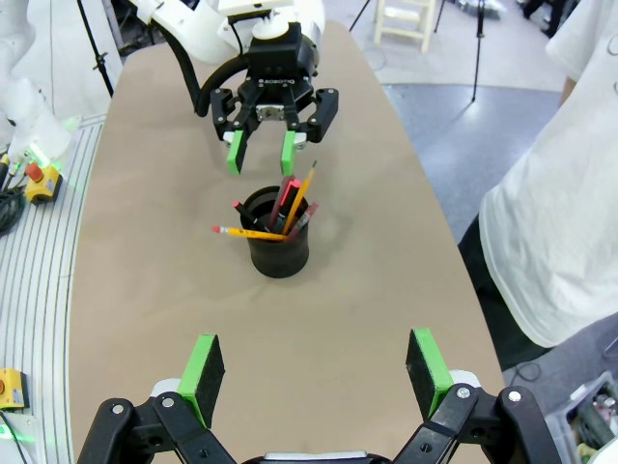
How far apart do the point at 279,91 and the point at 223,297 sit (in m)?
0.275

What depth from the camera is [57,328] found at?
21.90 inches

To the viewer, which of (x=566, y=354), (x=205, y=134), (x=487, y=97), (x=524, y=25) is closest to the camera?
(x=205, y=134)

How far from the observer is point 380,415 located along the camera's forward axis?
390 millimetres

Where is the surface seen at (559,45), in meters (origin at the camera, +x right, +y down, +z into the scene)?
(0.402, -0.315, 0.396)

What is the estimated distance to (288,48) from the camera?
12.42 inches

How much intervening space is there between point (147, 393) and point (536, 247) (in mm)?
613

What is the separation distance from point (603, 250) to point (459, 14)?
3.783m

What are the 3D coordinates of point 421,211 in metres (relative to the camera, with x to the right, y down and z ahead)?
(0.177, -0.049, 0.535)

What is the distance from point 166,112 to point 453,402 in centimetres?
72.6

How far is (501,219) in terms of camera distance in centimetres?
57.9

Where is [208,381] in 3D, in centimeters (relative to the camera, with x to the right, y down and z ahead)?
(-3.6, 5.0, 11.6)

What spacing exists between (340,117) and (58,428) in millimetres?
800

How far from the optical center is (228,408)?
0.392 meters

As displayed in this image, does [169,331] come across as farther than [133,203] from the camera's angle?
No

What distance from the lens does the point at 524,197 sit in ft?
1.664

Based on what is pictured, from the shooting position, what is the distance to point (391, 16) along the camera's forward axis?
256.7cm

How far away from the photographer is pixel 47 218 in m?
0.678

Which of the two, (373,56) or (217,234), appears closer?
(217,234)

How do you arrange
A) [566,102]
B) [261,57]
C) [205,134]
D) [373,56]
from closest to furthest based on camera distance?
[261,57] < [566,102] < [205,134] < [373,56]

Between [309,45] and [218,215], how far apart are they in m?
0.287

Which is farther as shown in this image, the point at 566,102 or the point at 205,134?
the point at 205,134

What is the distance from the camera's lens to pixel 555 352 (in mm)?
1282
